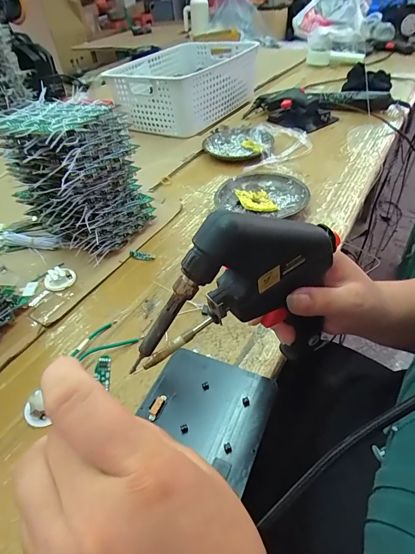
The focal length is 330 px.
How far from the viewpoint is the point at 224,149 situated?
72.6 centimetres

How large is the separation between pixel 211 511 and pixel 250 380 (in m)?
0.206

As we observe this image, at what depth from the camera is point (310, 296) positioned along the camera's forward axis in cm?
22.6

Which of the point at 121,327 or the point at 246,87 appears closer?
the point at 121,327

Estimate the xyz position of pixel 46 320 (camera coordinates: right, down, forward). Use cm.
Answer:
(-19.5, 5.2, 40.4)

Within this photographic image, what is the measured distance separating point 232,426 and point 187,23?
6.803 ft

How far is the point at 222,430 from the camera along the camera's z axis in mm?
293

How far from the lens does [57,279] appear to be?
0.436 metres

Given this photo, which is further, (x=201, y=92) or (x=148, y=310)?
(x=201, y=92)

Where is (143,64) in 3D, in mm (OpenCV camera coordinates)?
(-174, -574, 906)

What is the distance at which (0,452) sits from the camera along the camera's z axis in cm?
29.8

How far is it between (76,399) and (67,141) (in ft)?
1.121

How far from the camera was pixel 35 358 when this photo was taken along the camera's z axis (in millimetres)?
370

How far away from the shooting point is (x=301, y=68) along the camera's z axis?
3.551ft

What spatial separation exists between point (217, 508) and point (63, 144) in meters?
0.380

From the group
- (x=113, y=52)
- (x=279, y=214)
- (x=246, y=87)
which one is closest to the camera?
(x=279, y=214)

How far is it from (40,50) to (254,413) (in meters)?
1.235

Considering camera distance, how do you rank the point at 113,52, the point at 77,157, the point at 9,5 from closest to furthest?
the point at 77,157 < the point at 9,5 < the point at 113,52

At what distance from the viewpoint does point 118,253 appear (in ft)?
1.597

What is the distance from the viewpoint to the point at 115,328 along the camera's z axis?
39.1 centimetres

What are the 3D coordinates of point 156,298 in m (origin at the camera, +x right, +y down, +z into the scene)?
(-0.064, 0.027, 0.423)

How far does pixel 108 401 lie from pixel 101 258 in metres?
0.374

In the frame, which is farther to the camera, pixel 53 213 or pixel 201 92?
pixel 201 92
